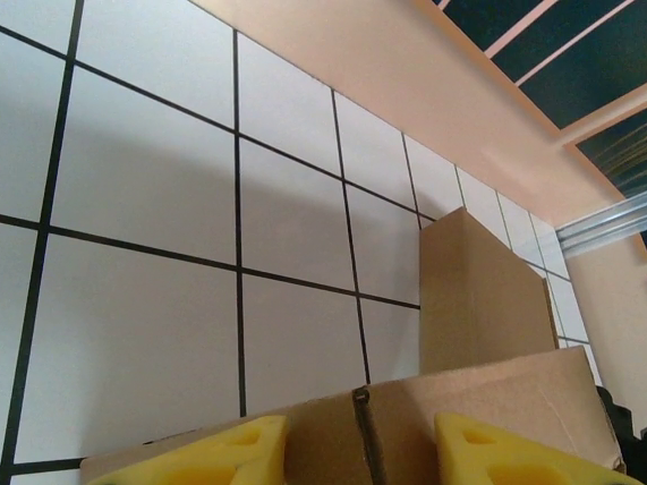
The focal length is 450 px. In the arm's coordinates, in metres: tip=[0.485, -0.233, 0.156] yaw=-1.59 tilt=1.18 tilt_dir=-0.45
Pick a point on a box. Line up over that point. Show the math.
Box: pixel (360, 459)
Going straight down, the gripper lands at: (357, 437)
Error right in the image ≈ -0.009 m
Error up in the image ≈ -0.006 m
Image right, in the arm's axes = (cos(yaw), sin(yaw)) = (cos(-1.59), sin(-1.59)) = (-0.019, -1.000)
Image up, in the arm's axes = (-sin(yaw), cos(yaw)) = (1.000, -0.019)
Move = error right × image right + error up × image up = -0.009 × (-0.019, -1.000) + (-0.006) × (1.000, -0.019) = (-0.006, 0.009) m
New position = tip + move = (0.485, -0.233) + (-0.006, 0.009) = (0.479, -0.224) m
Distance to move = √((-0.006)² + 0.009²) = 0.011 m
Already lined up (within 0.02 m)? 0.011 < 0.02, so yes
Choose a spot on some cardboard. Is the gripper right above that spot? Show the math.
Cardboard: pixel (484, 303)
Going straight down, the gripper lands at: (357, 437)
Error right in the image ≈ 0.236 m
Error up in the image ≈ 0.147 m
Image right, in the arm's axes = (cos(yaw), sin(yaw)) = (cos(-1.59), sin(-1.59)) = (-0.019, -1.000)
Image up, in the arm's axes = (-sin(yaw), cos(yaw)) = (1.000, -0.019)
Move = error right × image right + error up × image up = 0.236 × (-0.019, -1.000) + 0.147 × (1.000, -0.019) = (0.143, -0.239) m
New position = tip + move = (0.485, -0.233) + (0.143, -0.239) = (0.628, -0.472) m
Distance to move = √(0.143² + (-0.239)²) = 0.279 m
Lined up (within 0.02 m)? 0.279 ≥ 0.02, so no
